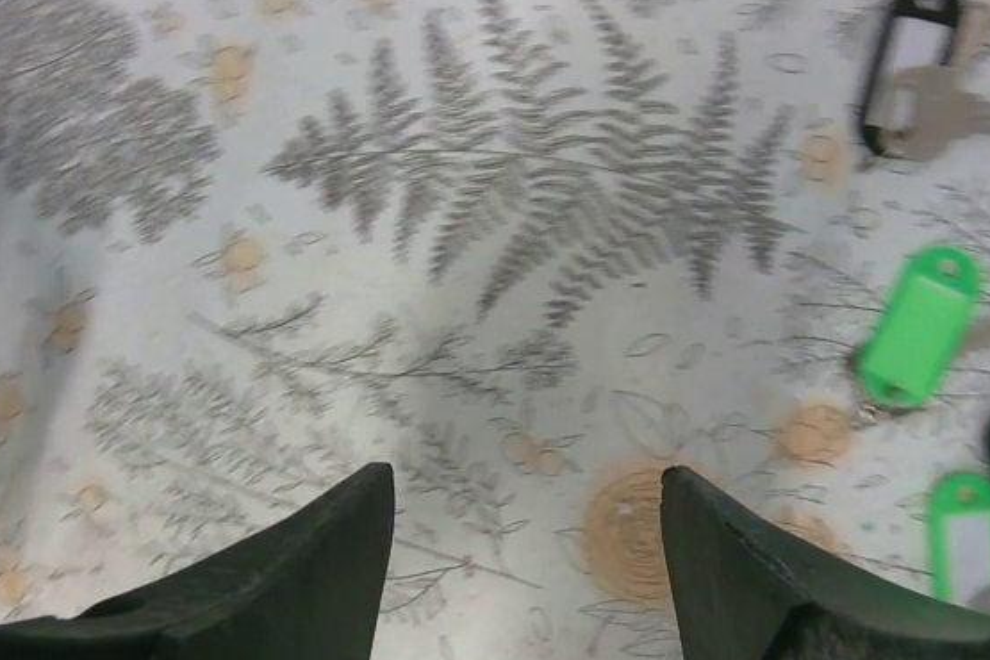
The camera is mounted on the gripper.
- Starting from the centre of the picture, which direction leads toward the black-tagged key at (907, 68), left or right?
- right
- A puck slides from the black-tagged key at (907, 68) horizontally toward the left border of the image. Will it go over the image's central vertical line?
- yes
